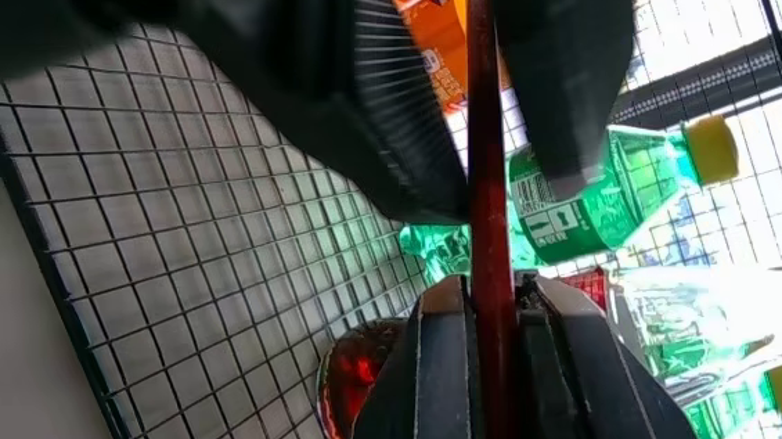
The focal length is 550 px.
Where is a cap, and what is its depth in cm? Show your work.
Position in the image: (709, 136)
Edge pixels: (703, 119), (723, 181)
Apparent size = √((723 − 703)² + (181 − 119)²) = 65 px
True size ≈ 2.8 cm
Distance from the camera = focal length × true size / apparent size = 550 × 2.8 / 65 = 23.7 cm
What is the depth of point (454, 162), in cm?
8.9
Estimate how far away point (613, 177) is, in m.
0.231
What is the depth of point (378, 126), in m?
0.066
